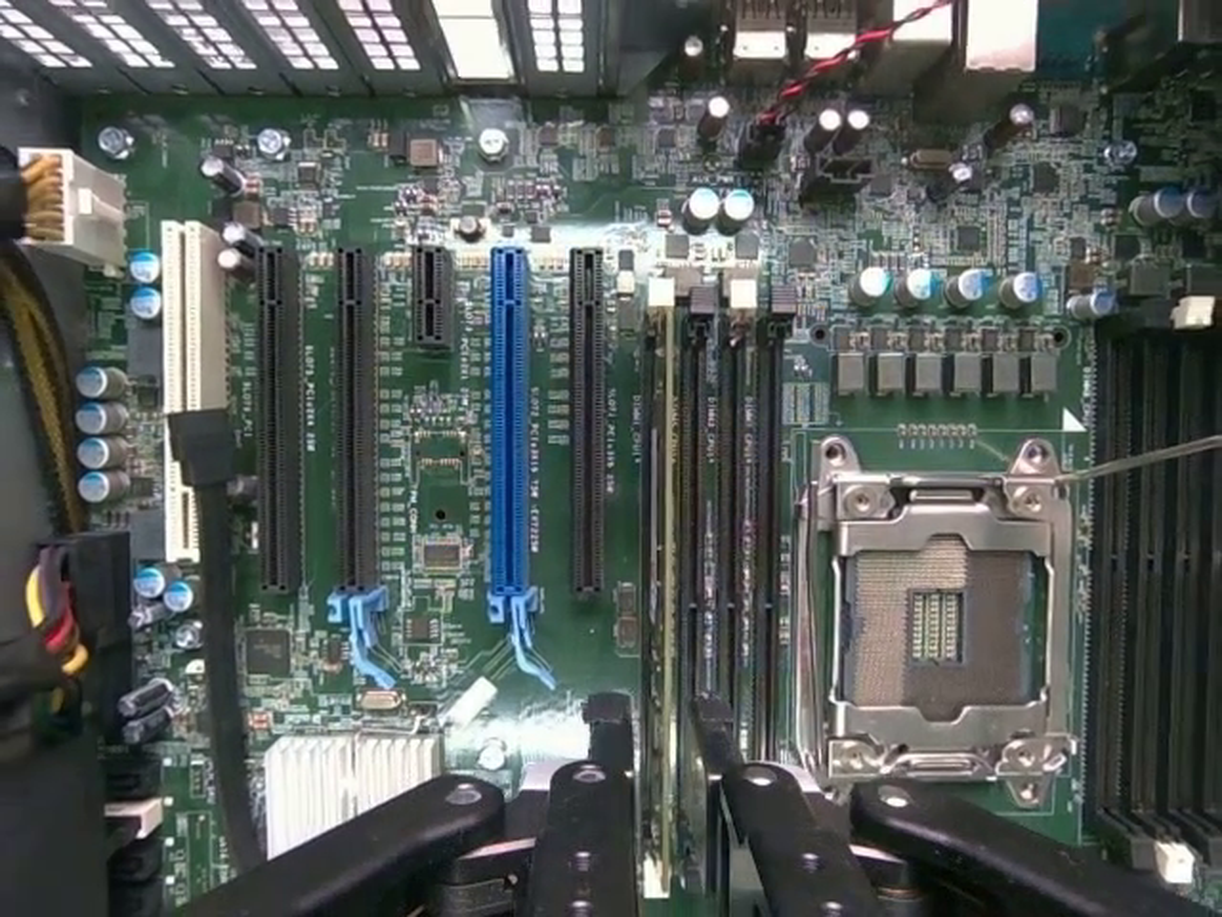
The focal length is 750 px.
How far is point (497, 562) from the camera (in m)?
0.20
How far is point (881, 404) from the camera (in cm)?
20.7
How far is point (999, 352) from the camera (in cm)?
20.7
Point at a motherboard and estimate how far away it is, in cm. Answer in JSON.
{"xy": [608, 405], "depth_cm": 20.6}
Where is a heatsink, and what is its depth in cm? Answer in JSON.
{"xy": [325, 778], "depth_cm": 19.9}
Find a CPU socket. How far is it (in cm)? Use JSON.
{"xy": [944, 658], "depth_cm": 20.8}
